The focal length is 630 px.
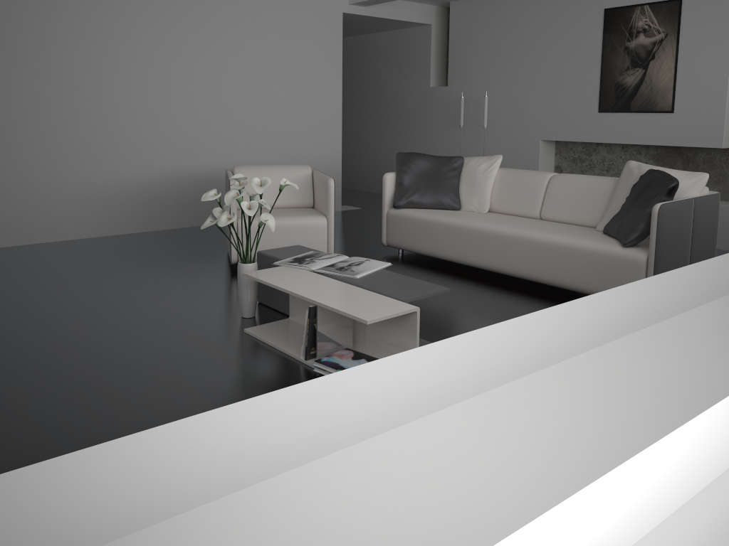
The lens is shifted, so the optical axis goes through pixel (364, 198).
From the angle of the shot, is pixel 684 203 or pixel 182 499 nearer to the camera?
pixel 182 499

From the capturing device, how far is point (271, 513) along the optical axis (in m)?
0.31

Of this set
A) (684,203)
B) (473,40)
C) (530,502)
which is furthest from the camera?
(473,40)

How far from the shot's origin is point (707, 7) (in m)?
5.36

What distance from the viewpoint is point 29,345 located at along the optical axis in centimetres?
303

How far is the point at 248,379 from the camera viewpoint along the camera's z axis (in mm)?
2666

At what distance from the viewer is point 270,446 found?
49 centimetres

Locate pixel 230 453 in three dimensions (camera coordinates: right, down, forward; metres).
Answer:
(-0.10, 0.19, 0.48)

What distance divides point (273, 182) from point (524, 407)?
471cm

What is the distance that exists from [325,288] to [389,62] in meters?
6.14

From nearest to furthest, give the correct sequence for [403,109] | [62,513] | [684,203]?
[62,513] < [684,203] < [403,109]

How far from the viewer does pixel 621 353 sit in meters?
0.53

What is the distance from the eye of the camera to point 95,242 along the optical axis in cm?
545

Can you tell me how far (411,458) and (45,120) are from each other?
18.7 ft

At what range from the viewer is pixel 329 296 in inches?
111

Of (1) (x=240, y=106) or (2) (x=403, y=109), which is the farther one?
(2) (x=403, y=109)

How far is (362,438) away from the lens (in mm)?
501

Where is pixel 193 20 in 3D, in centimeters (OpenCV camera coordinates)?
(-163, -170, 600)

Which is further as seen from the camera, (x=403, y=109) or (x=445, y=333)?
(x=403, y=109)

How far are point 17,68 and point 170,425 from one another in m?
5.47

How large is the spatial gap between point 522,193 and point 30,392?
3491mm

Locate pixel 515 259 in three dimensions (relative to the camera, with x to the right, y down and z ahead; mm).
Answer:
(999, 405, 4139)

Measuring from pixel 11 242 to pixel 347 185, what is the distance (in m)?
5.14
